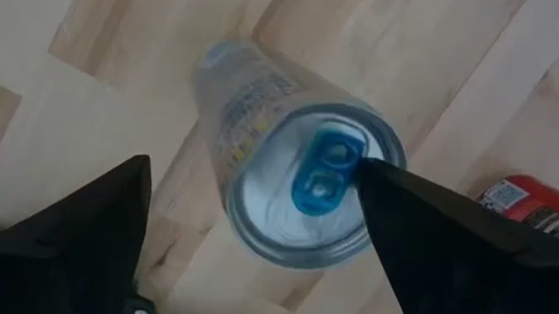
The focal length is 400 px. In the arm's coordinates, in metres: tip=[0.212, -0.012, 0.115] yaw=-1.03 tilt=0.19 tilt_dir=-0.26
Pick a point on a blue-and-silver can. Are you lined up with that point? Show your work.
Blue-and-silver can: at (293, 174)
Where the gripper would land: (264, 179)
Gap right in the image ≈ 0.008 m
Gap up in the image ≈ 0.001 m
Image right, in the arm's axes = (cos(yaw), sin(yaw)) = (cos(-1.03), sin(-1.03)) = (0.515, -0.857)
Image up, in the arm's axes = (-sin(yaw), cos(yaw)) = (0.857, 0.515)
Move = gap right · image right + gap up · image up = 0.008 · (0.515, -0.857) + 0.001 · (0.857, 0.515) = (0.005, -0.006) m
Goal = tip + move = (0.212, -0.012) + (0.005, -0.006) = (0.217, -0.018) m
Distance to move = √(0.005² + (-0.006)²) = 0.008 m
Lined up (within 0.02 m)? 0.008 < 0.02, so yes
